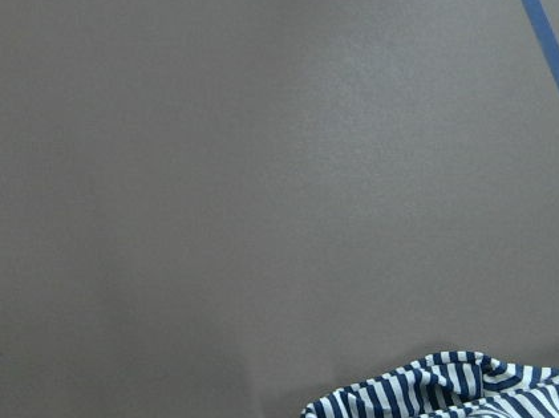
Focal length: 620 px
what is distance of the surface at (258, 190) to the camera
1. 162 millimeters 2. 260 millimeters

2

Of the surface at (434, 157) and the surface at (372, 380), which lies nearer to the camera?
1. the surface at (434, 157) 2. the surface at (372, 380)

2

What's the camera's distance to the surface at (278, 20)?
1. 288 millimeters 2. 458 millimeters

1

Find the distance between the surface at (497, 177) and the camera.
1. 443 millimeters 2. 706 millimeters 3. 174 millimeters 4. 278 millimeters

4

What's the range from the camera to the surface at (157, 182)?
1. 176 millimeters 2. 254 millimeters 3. 367 millimeters 4. 122 millimeters

2

i need the depth for the surface at (191, 154)
1. 494 millimeters 2. 935 millimeters 3. 1770 millimeters 4. 261 millimeters

4

What is the true 3D distance from the surface at (434, 157) to the surface at (258, 190)?
1. 81 millimeters 2. 50 millimeters

1

